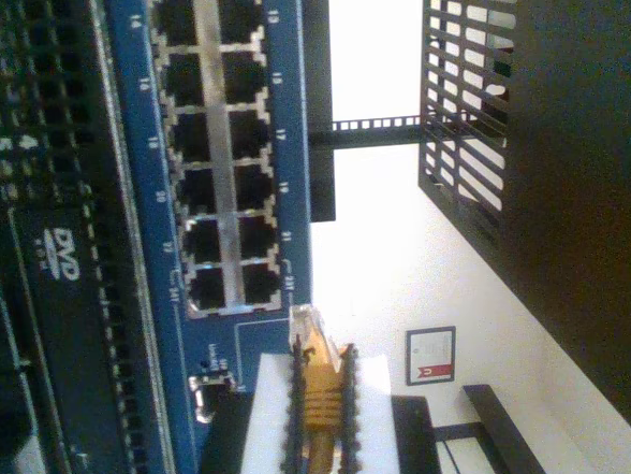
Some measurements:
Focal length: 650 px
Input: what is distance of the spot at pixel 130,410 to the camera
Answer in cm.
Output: About 17.8 centimeters.
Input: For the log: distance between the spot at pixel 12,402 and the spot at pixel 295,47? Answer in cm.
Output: About 11.4 centimeters.
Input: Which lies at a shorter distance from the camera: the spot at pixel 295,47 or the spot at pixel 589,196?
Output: The spot at pixel 295,47.
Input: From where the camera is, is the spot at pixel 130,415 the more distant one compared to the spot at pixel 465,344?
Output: No.
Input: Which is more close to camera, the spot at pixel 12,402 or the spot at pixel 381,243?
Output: The spot at pixel 12,402.
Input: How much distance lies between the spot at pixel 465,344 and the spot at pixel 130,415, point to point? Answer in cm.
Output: About 427.8 centimeters.
